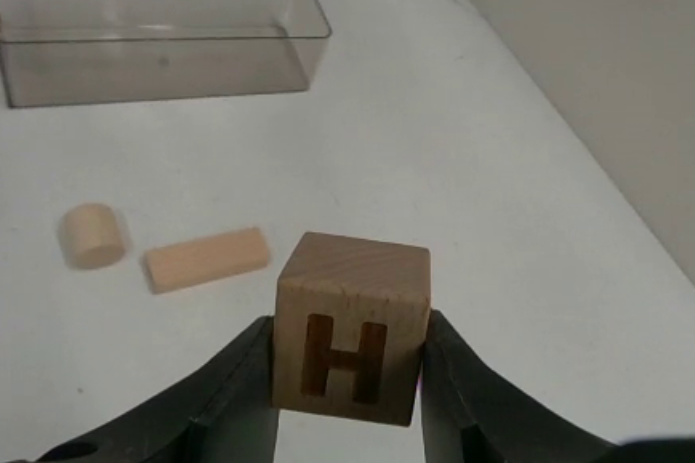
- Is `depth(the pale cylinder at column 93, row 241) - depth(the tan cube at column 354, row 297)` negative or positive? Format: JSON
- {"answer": "positive"}
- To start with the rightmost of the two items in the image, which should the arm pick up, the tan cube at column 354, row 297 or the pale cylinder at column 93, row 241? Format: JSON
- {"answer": "the tan cube"}
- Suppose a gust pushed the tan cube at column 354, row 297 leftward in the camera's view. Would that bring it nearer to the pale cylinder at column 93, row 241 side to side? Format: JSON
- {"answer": "yes"}
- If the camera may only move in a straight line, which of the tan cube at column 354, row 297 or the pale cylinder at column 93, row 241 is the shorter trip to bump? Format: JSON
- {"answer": "the tan cube"}
